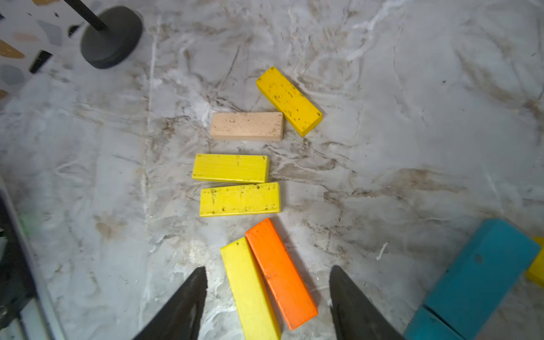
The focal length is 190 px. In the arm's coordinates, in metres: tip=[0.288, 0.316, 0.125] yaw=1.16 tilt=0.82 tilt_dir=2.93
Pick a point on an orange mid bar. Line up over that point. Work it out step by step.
Orange mid bar: pixel (288, 286)
Where the gripper would land: (289, 259)
Error right in the image ~ -0.002 m
Error up in the image ~ -0.022 m
Image right, in the arm's axes = (cos(yaw), sin(yaw)) = (cos(1.16), sin(1.16)) = (0.399, 0.917)
Image up, in the arm's axes = (-sin(yaw), cos(yaw)) = (-0.917, 0.399)
Move = error right * image right + error up * image up = -0.002 * (0.399, 0.917) + (-0.022) * (-0.917, 0.399) = (0.019, -0.011) m
New position = tip + move = (0.288, 0.316) + (0.019, -0.011) = (0.307, 0.305) m
Length of the move = sqrt(0.019**2 + (-0.011)**2) = 0.022 m
Lined up to begin with (within 0.02 m)? 0.022 >= 0.02, so no
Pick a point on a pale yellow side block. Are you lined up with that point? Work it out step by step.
Pale yellow side block: pixel (252, 199)
Where the gripper would land: (289, 259)
Error right in the image ~ -0.038 m
Error up in the image ~ 0.055 m
Image right, in the arm's axes = (cos(yaw), sin(yaw)) = (cos(1.16), sin(1.16)) = (0.399, 0.917)
Image up, in the arm's axes = (-sin(yaw), cos(yaw)) = (-0.917, 0.399)
Move = error right * image right + error up * image up = -0.038 * (0.399, 0.917) + 0.055 * (-0.917, 0.399) = (-0.066, -0.013) m
New position = tip + move = (0.288, 0.316) + (-0.066, -0.013) = (0.222, 0.303) m
Length of the move = sqrt((-0.066)**2 + (-0.013)**2) = 0.067 m
Lined up (within 0.02 m)? 0.067 >= 0.02, so no
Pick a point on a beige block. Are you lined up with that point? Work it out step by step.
Beige block: pixel (238, 125)
Where the gripper would land: (289, 259)
Error right in the image ~ -0.057 m
Error up in the image ~ 0.138 m
Image right, in the arm's axes = (cos(yaw), sin(yaw)) = (cos(1.16), sin(1.16)) = (0.399, 0.917)
Image up, in the arm's axes = (-sin(yaw), cos(yaw)) = (-0.917, 0.399)
Move = error right * image right + error up * image up = -0.057 * (0.399, 0.917) + 0.138 * (-0.917, 0.399) = (-0.149, 0.003) m
New position = tip + move = (0.288, 0.316) + (-0.149, 0.003) = (0.139, 0.319) m
Length of the move = sqrt((-0.149)**2 + 0.003**2) = 0.149 m
Lined up (within 0.02 m)? 0.149 >= 0.02, so no
